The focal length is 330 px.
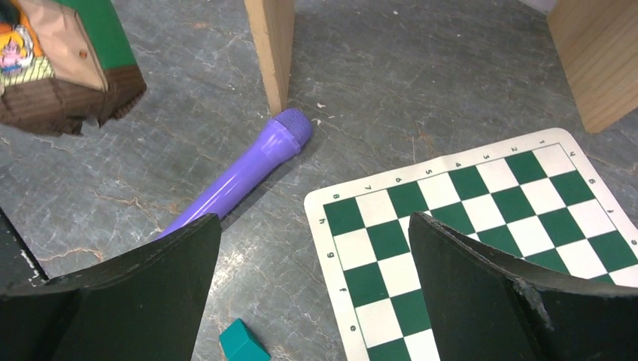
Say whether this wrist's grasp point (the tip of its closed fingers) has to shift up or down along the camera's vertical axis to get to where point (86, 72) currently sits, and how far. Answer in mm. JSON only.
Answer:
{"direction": "up", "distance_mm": 98}

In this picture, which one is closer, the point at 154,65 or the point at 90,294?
the point at 90,294

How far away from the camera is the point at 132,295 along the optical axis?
7.9 cm

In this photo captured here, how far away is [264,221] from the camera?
0.354 metres

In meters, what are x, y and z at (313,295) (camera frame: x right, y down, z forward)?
(-0.004, 0.113, 0.323)

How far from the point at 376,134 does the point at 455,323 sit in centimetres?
31.6

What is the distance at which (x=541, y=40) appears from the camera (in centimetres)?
45.7

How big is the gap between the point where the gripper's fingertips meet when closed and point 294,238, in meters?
0.203

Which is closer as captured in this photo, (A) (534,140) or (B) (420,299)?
(B) (420,299)

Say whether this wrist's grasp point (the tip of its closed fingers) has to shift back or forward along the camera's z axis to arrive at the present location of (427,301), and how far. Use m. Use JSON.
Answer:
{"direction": "back", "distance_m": 0.024}

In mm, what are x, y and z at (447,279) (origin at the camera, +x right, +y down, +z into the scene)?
(42, 32, 106)

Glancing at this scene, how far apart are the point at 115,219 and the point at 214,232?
0.282 meters

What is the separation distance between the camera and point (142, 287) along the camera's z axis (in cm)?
8.4

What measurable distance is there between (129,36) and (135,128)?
165 millimetres

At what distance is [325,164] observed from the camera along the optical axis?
1.253 feet

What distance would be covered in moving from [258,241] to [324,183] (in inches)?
3.83

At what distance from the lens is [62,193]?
1.218ft

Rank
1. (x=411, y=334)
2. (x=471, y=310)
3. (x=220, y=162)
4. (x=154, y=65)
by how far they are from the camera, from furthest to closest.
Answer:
(x=154, y=65)
(x=220, y=162)
(x=411, y=334)
(x=471, y=310)

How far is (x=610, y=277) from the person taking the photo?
32.5cm

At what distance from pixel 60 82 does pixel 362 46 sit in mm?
356

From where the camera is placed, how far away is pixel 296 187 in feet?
1.213

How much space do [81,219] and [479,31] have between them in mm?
570

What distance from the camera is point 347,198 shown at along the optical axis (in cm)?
36.3

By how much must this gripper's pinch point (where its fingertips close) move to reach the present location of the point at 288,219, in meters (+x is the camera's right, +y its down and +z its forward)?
(-0.030, 0.024, 0.206)

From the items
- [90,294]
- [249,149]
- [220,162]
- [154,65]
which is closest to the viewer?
[90,294]

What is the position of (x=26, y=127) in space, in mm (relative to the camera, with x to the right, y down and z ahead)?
(-219, -41, 242)

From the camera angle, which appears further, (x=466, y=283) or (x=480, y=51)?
(x=480, y=51)
